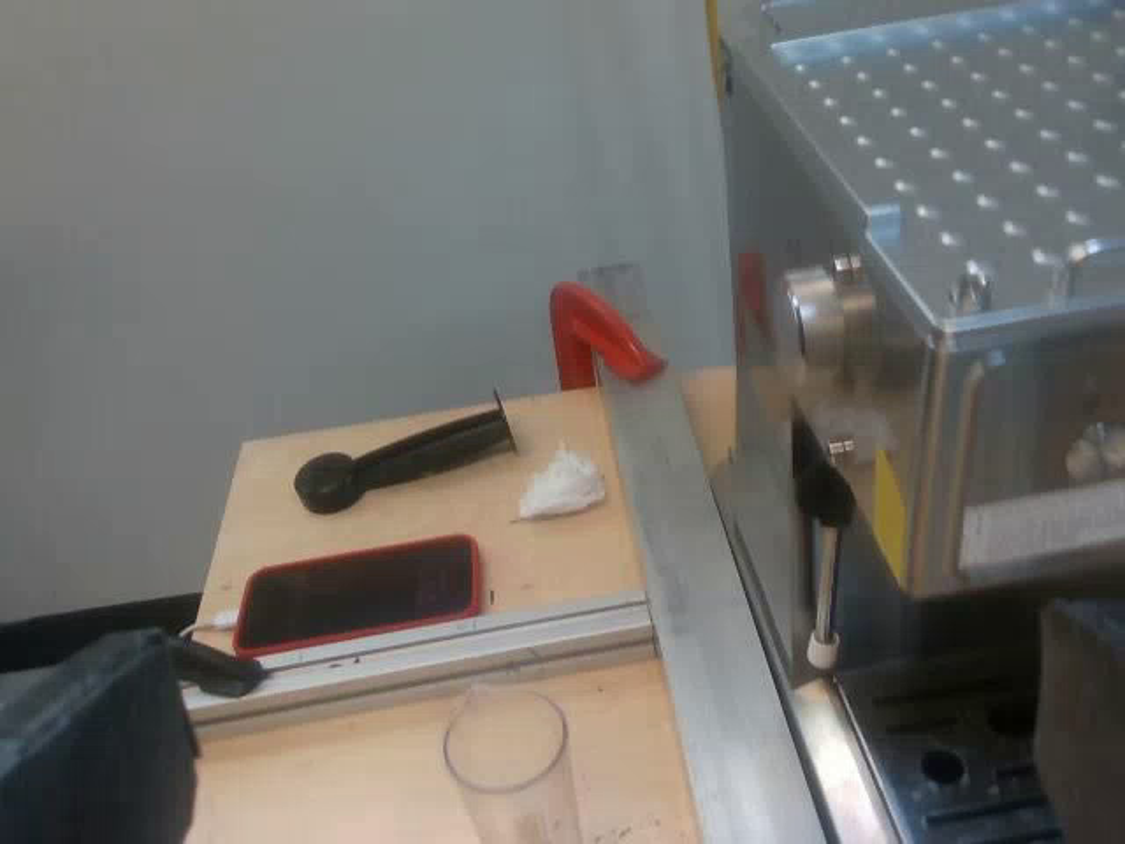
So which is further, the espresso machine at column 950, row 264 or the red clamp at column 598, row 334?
red clamp
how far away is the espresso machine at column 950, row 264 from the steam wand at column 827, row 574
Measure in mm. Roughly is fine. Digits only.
203
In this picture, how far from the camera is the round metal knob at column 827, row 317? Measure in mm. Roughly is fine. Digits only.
341
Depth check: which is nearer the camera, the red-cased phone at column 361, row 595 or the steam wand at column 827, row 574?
steam wand
